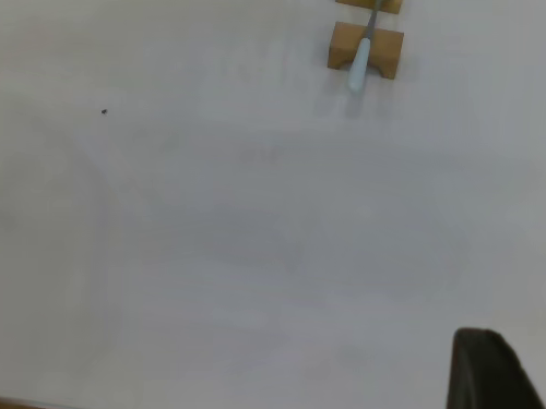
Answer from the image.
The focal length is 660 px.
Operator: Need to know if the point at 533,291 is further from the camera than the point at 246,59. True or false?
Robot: false
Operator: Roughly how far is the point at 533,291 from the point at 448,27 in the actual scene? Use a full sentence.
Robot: Measured in 3D, the distance from the point at 533,291 to the point at 448,27 is 10.0 inches.
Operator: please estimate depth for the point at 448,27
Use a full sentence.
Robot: The point at 448,27 has a depth from the camera of 23.7 inches.
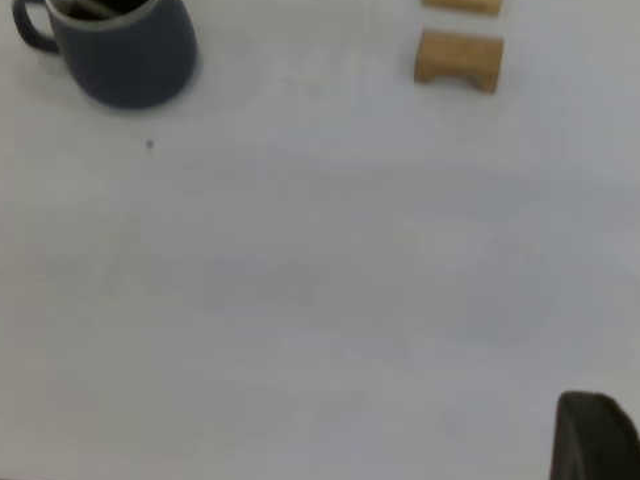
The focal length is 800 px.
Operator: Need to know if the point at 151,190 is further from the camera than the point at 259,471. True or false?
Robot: true
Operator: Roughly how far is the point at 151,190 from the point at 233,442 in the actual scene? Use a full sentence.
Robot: Measured in 3D, the distance from the point at 151,190 to the point at 233,442 is 7.3 inches.
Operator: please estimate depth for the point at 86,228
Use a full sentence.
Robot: The point at 86,228 has a depth from the camera of 21.1 inches.
